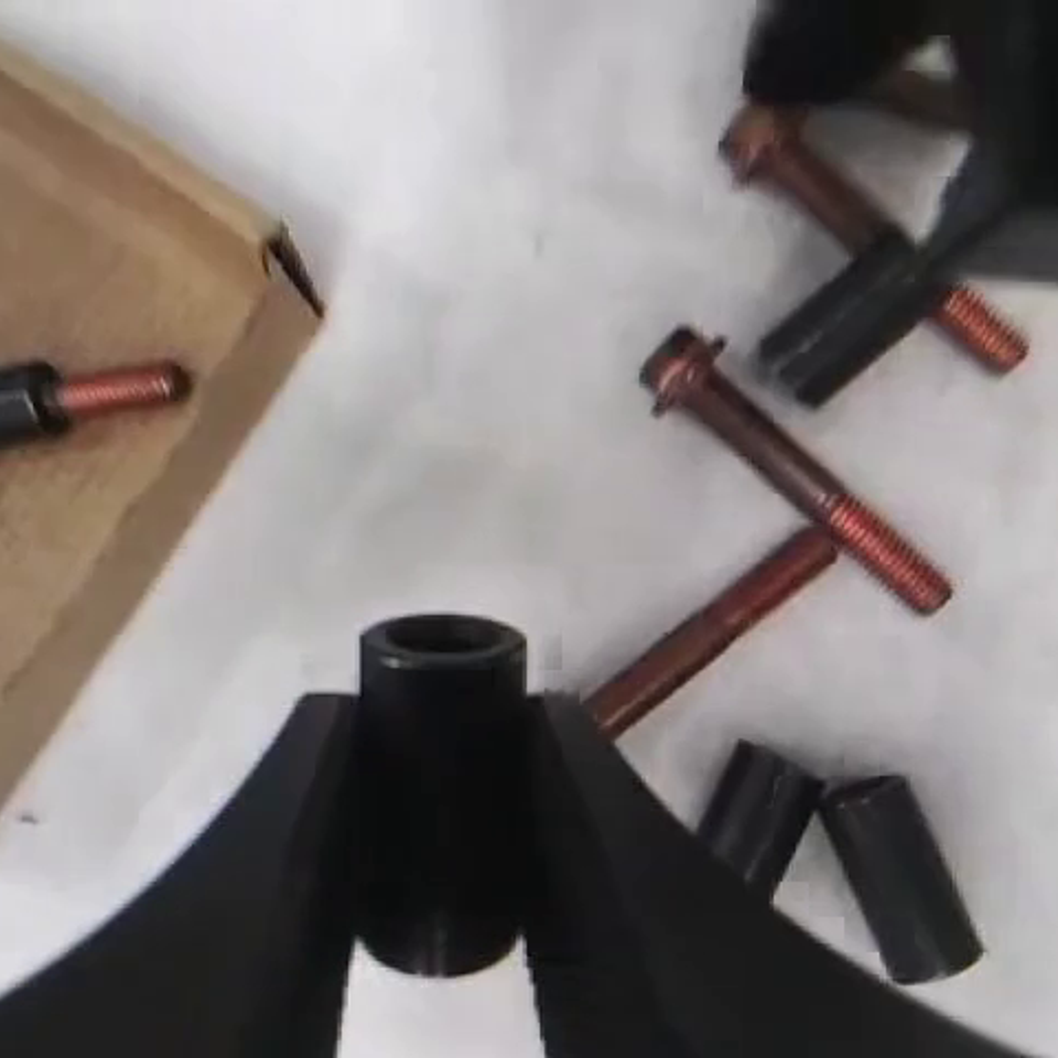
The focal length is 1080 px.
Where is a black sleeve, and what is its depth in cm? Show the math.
Location: (441, 838)
Opposite edges: (436, 617), (450, 978)
Apparent size = sqrt((450 - 436)^2 + (978 - 617)^2) = 361 px
Real size ≈ 3.7 cm
Depth = focal length * real size / apparent size = 1080 * 3.7 / 361 = 11.1 cm
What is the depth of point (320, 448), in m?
0.25
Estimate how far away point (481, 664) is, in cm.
10.6
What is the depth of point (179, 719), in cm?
24.3
